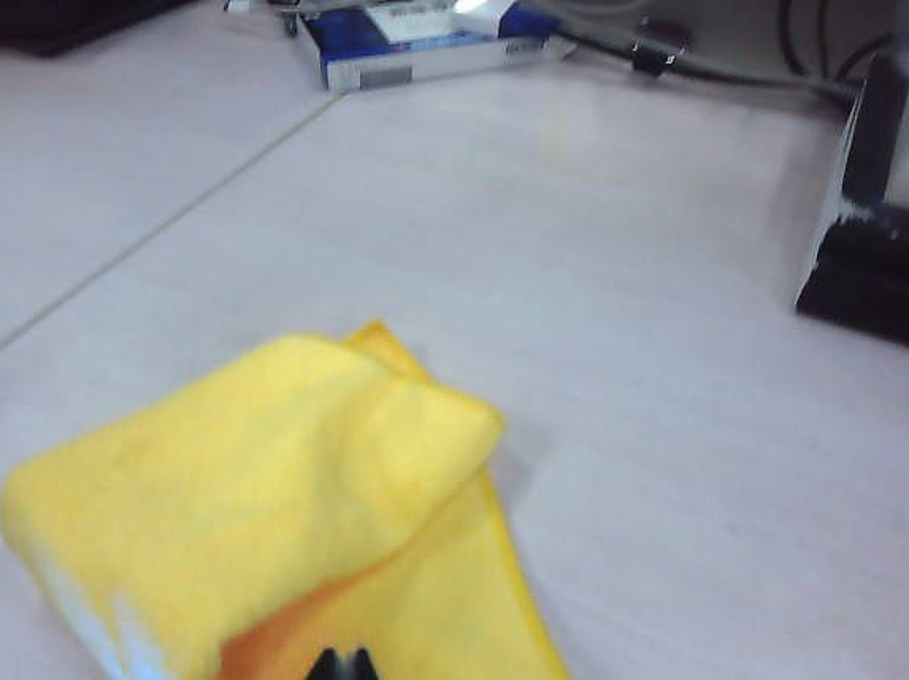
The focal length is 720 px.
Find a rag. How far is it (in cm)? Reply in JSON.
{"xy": [289, 523], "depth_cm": 21.0}
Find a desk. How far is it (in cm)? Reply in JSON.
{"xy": [654, 316], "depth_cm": 35.3}
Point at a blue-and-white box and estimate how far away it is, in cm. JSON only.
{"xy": [424, 43], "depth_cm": 53.2}
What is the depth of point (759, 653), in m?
0.235
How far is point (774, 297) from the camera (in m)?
0.363
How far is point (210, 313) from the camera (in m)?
0.355
